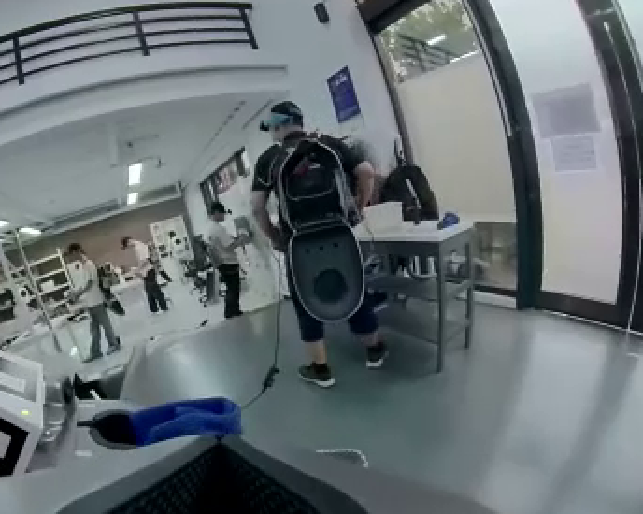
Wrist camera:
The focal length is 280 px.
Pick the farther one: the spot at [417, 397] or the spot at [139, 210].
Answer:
My answer is the spot at [139, 210].
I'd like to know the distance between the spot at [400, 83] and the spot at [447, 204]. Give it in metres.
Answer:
1.16 m
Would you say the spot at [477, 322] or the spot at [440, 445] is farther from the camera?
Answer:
The spot at [477, 322] is further.
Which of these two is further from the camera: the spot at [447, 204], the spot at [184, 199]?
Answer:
It's the spot at [184, 199].
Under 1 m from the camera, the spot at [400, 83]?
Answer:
no
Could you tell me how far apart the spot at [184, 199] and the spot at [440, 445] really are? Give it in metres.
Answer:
About 5.54 m, straight-line.
